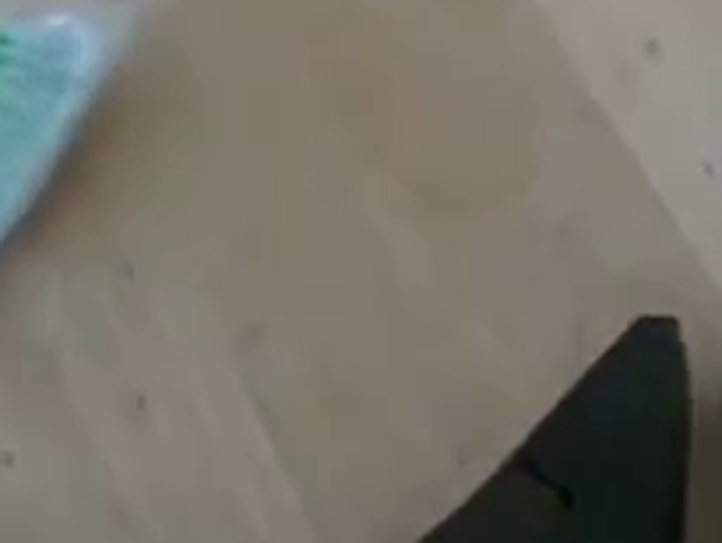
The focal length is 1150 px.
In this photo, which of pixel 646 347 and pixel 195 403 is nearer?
pixel 646 347

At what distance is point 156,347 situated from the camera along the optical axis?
5.19 inches

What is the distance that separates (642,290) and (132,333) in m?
0.056

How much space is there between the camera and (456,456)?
0.383 ft

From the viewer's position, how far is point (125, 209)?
0.452ft

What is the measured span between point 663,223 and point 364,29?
43 millimetres

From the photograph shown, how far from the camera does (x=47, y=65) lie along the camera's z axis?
0.133m

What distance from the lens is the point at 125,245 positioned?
5.38 inches

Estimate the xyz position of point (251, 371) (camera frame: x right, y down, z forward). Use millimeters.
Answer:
(-11, 10, 127)

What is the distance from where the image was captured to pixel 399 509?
11.7 centimetres

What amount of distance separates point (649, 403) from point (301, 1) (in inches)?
2.90

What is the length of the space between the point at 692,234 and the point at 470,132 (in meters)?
0.027

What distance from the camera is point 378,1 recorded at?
0.134 m

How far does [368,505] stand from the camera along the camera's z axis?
0.119 metres

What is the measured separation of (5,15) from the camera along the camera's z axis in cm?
15.2

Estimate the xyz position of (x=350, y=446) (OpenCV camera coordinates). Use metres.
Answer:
(0.000, 0.018, 0.121)

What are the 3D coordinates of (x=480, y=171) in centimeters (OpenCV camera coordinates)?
(1.3, -1.1, 12.4)
